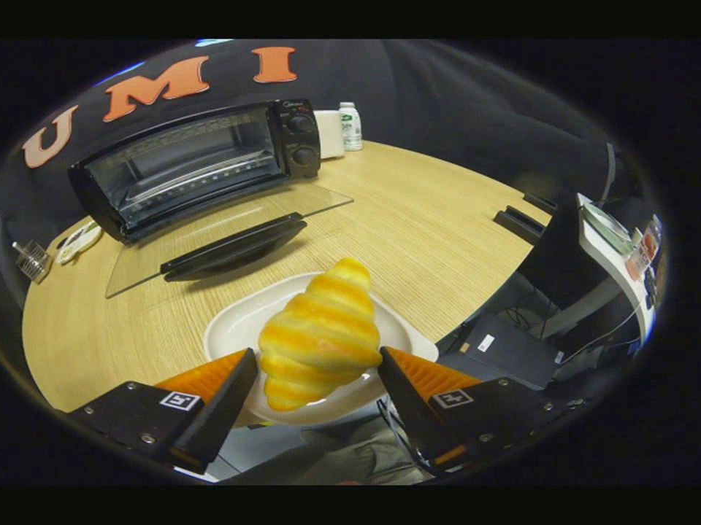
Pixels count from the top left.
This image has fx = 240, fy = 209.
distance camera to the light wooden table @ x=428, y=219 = 30.6 cm
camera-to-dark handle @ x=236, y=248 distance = 19.9 cm
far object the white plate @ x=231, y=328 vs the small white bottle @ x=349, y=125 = the small white bottle
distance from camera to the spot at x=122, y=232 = 21.3 cm
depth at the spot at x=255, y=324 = 17.9 cm
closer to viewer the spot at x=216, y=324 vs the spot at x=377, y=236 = the spot at x=216, y=324
